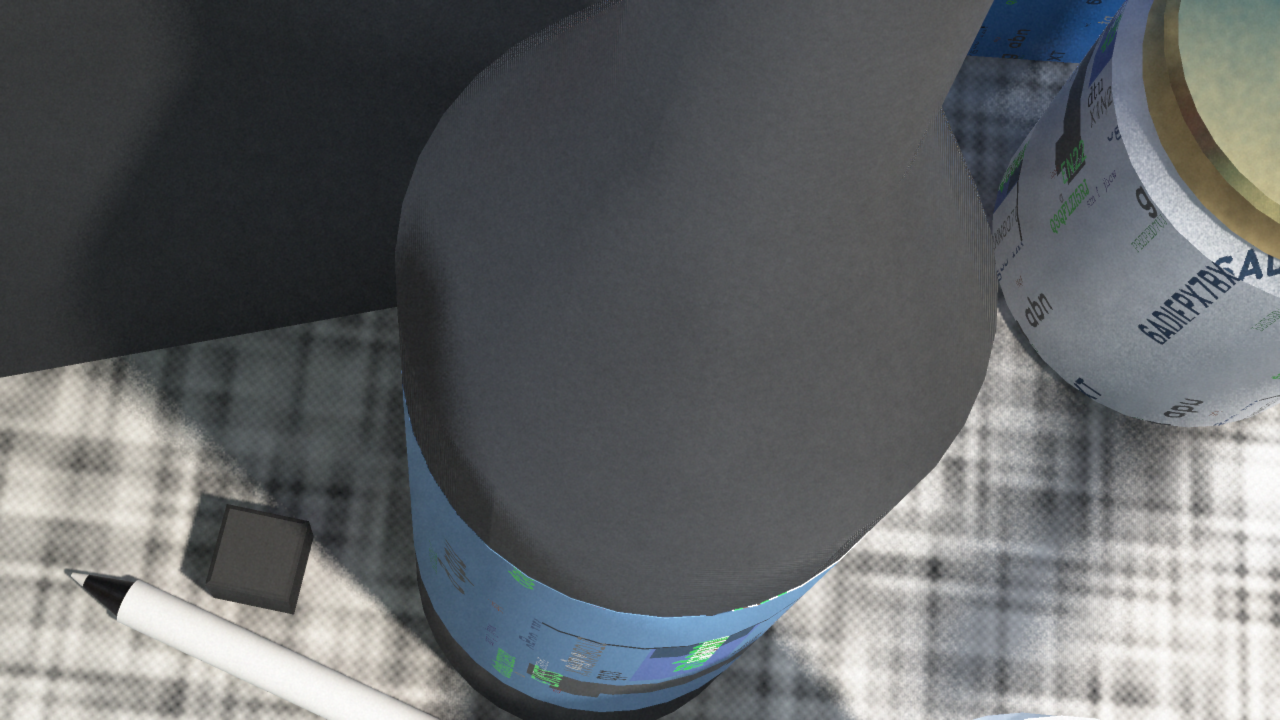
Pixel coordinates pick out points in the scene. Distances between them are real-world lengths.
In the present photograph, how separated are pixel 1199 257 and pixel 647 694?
5.20 inches

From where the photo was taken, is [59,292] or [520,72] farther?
[59,292]

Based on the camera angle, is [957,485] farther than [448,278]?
Yes

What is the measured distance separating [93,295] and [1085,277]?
0.204 meters

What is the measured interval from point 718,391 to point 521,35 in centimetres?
12.7

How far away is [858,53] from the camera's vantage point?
5.67 inches

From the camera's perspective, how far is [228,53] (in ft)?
0.949

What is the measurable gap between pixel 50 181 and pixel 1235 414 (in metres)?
0.259

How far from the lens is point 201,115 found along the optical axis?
1.009 feet

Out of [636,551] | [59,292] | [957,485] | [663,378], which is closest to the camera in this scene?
[663,378]

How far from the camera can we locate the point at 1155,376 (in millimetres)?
400

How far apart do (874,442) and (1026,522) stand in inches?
8.65

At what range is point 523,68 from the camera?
210 millimetres

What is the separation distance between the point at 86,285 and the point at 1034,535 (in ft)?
0.699

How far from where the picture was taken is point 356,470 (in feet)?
1.341

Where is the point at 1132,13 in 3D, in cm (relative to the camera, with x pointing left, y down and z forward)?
(-9.6, -6.7, 36.0)

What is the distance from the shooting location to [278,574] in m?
0.383

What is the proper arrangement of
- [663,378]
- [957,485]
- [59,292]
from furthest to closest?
[957,485], [59,292], [663,378]

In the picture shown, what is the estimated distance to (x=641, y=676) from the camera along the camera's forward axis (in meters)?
0.312

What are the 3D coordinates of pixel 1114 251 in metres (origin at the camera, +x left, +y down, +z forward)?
(-0.095, -0.022, 0.372)

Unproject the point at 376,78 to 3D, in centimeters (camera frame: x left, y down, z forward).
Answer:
(4.4, -4.7, 30.9)

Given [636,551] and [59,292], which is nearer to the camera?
[636,551]

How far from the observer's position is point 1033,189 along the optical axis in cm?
40.4
